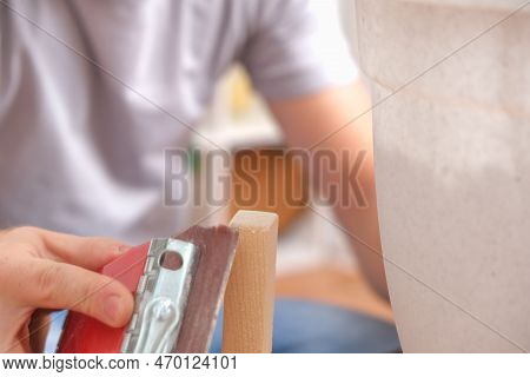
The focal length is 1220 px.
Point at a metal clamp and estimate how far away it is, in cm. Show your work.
Pixel: (160, 297)
Edges: (144, 352), (178, 240)
Size in the image = √((178 − 144)² + (352 − 240)²) = 117 px
Real size ≈ 7.2 cm
Depth = focal length × real size ÷ size in the image = 1220 × 7.2 ÷ 117 = 75.1 cm
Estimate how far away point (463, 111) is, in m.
0.741
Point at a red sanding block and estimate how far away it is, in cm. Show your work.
Pixel: (161, 297)
Edges: (58, 351), (237, 236)
Size in the image = √((237 − 58)² + (351 − 236)²) = 213 px
Real size ≈ 13.2 cm
Depth = focal length × real size ÷ size in the image = 1220 × 13.2 ÷ 213 = 75.6 cm
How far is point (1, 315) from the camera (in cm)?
79.9
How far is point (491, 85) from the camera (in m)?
0.724
